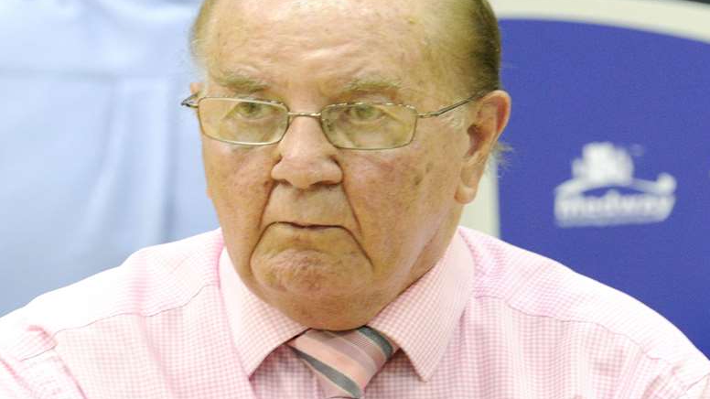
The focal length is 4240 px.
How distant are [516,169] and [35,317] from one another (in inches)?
59.2

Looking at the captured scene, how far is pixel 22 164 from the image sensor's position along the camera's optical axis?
5.33m

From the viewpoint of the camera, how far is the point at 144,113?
213 inches

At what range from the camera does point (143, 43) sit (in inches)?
216

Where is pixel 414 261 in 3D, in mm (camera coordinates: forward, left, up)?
(3443, -49, -50)

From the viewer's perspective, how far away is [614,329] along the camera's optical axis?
3.48 metres

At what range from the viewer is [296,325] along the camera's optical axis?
3.45 meters

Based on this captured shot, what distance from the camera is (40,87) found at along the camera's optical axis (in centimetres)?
538

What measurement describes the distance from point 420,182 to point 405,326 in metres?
0.17

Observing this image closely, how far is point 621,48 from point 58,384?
70.7 inches

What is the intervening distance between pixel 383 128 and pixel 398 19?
8cm

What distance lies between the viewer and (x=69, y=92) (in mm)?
5390

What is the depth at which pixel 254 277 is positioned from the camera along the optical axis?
3.37 m

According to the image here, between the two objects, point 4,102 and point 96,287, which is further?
point 4,102

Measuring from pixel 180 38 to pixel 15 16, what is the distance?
0.73 ft

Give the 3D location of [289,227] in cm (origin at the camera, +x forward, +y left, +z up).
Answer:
(329, 5, -2)

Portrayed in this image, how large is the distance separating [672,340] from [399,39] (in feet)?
1.29

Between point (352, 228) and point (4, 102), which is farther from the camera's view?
point (4, 102)

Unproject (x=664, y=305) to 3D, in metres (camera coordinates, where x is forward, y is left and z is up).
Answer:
(5.11, -0.37, -0.13)

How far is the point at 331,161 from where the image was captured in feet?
10.7

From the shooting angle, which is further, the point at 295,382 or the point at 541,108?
the point at 541,108
